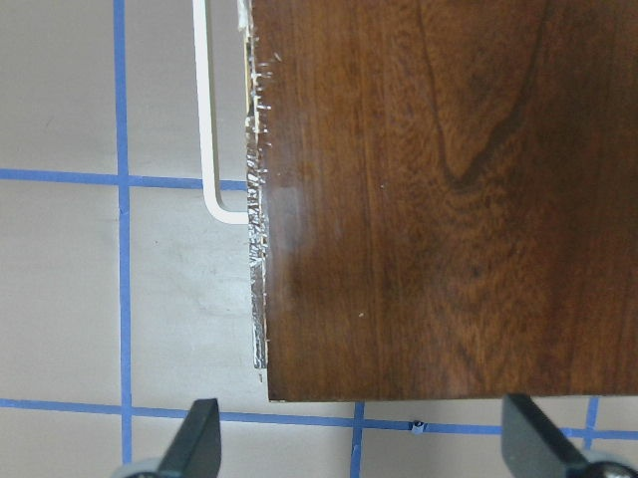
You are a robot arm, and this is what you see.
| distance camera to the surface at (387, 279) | 238 millimetres |
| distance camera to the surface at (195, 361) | 469 millimetres |
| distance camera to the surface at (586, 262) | 237 millimetres |
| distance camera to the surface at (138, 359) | 469 millimetres |
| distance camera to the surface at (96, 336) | 466 millimetres |
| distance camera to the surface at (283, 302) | 240 millimetres |
